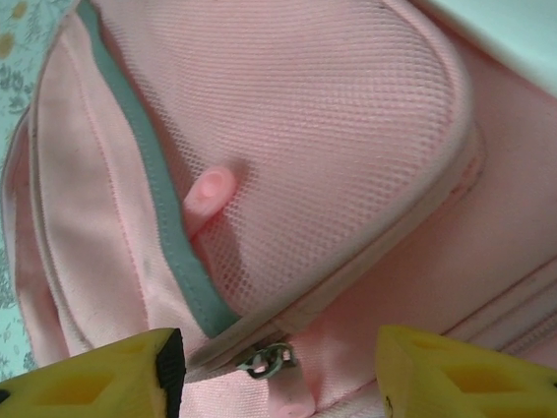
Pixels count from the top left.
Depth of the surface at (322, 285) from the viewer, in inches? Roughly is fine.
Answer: I'd say 4 in.
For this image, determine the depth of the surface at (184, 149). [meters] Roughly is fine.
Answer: The depth is 0.13 m.
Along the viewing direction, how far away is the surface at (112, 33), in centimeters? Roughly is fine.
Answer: 15 cm.
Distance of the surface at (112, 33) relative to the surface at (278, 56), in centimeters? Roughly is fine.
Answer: About 8 cm apart.
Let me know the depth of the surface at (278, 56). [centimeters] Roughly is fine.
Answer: Maybe 13 cm.
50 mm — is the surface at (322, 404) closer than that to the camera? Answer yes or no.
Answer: no
